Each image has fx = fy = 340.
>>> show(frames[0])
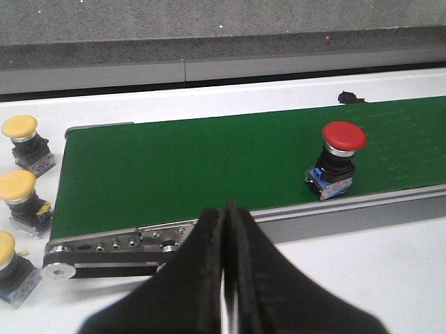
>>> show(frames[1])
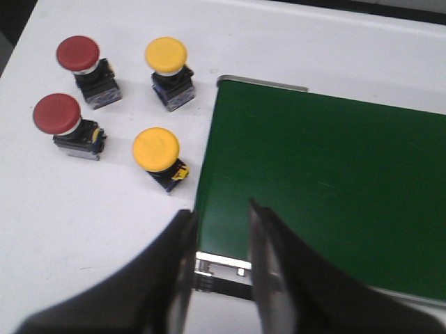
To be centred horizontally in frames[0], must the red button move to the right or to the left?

left

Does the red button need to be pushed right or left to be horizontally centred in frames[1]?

right

